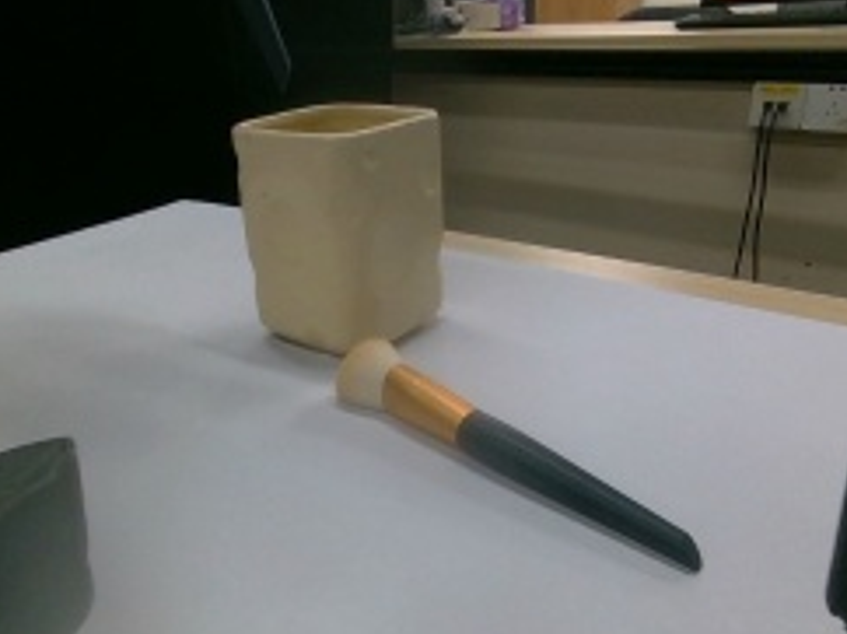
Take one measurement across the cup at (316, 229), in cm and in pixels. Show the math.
True span ≈ 9.7 cm
Opposite edges: (247, 233), (443, 224)
Span in pixels = √((443 - 247)² + (233 - 224)²) = 196 px
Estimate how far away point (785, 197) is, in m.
1.35
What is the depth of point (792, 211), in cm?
135.1
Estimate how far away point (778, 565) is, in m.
0.23
